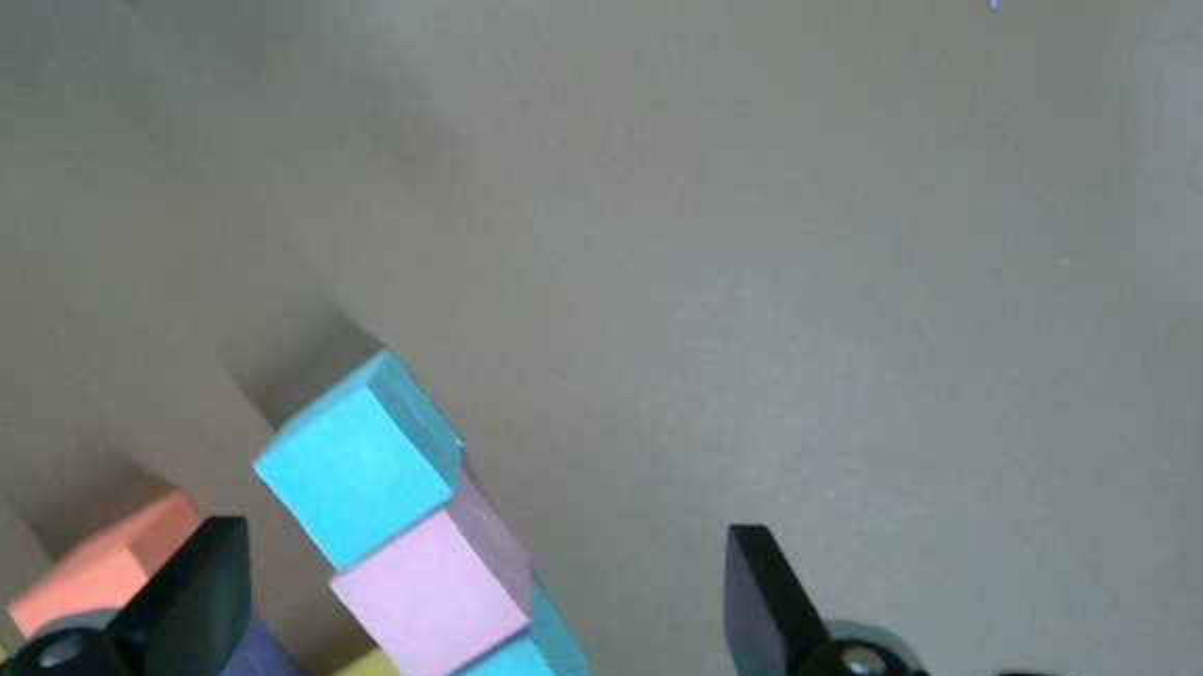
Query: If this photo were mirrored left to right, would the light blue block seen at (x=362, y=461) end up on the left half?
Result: no
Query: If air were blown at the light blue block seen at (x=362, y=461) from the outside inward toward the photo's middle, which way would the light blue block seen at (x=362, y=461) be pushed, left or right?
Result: right
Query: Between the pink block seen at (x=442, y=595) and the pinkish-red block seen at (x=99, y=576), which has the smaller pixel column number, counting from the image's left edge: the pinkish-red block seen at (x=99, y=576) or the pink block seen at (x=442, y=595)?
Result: the pinkish-red block
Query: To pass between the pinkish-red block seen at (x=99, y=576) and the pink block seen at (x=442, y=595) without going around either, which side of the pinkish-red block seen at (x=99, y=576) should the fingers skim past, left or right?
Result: right
